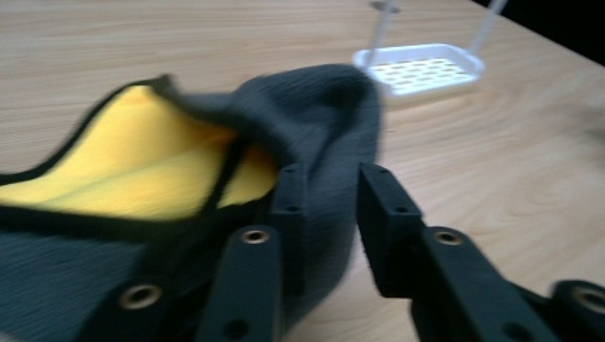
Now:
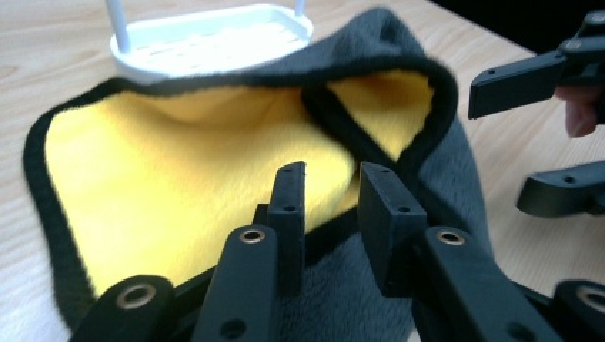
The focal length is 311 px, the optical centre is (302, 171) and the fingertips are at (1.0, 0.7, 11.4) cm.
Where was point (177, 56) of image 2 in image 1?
[386, 74]
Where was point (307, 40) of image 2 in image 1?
[475, 74]
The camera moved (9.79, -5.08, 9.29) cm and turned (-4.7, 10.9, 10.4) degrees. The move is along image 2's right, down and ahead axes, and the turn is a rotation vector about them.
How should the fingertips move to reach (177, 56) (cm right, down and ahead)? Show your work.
Same point in image 1: (386, 74)
Lens distortion: small
Without the rotation = (386, 74) rotated by (4.7, -10.9, -10.4) degrees = (306, 40)
Disparity in x = 306 - 177 = 129 px
Pixels from centre = 306 - 302 = 4 px
Depth = (focal length · move right - pixels from centre · move ahead) / disparity = (311 · 9.79 - 4 · 9.29) / 129 = (3044.69 - 37.16) / 129 = 3007.53 / 129 = 23.3 cm
Right of the camera ≈ -9.5 cm
Down from the camera ≈ -8.7 cm
From the fingertips = (right, down, depth) - fingertips = (-9.5, -8.7, 23.3) - (1.0, 0.7, 11.4) = (-10.5, -9.4, 11.9) cm
If I closed now, would that point be between the fingertips? no
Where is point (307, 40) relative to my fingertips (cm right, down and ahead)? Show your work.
Same point in image 1: (475, 74)
Lens distortion: small
Without the rotation = (475, 74) rotated by (4.7, -10.9, -10.4) degrees = (388, 31)
Disparity in x = 388 - 307 = 81 px
Pixels from centre = 388 - 302 = 86 px
Depth = (focal length · move right - pixels from centre · move ahead) / disparity = (311 · 9.79 - 86 · 9.29) / 81 = (3044.69 - 798.94) / 81 = 2245.75 / 81 = 27.7 cm
Right of the camera = (x - centre x) · depth / focal length = (307 - 302) · 27.7 / 311 = 0.4 cm
Down from the camera = (y - centre y) · depth / focal length = (40 - 171) · 27.7 / 311 = -11.7 cm
From the fingertips = (right, down, depth) - fingertips = (0.4, -11.7, 27.7) - (1.0, 0.7, 11.4) = (-0.6, -12.4, 16.3) cm
If I closed now, would that point be between the fingertips? no
